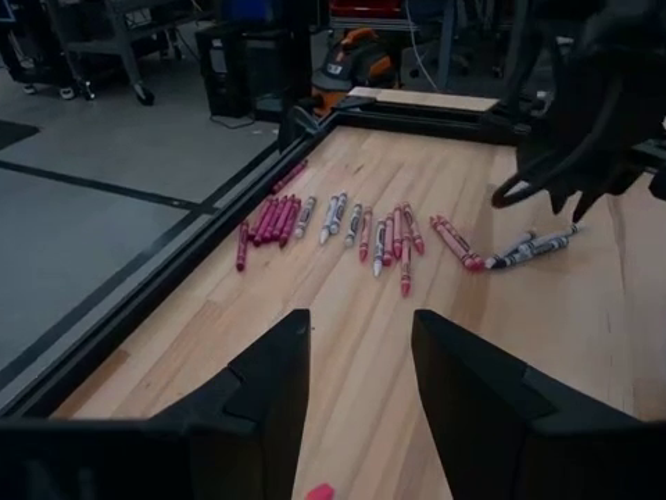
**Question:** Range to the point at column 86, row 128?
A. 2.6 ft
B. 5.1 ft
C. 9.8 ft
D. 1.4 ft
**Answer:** C. 9.8 ft

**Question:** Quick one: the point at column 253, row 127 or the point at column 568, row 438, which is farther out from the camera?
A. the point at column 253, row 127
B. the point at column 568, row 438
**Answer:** A. the point at column 253, row 127

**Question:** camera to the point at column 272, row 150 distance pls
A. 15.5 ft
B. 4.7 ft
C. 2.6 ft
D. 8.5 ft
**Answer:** D. 8.5 ft

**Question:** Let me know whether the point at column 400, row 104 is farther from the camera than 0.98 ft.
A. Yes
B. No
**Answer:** A. Yes

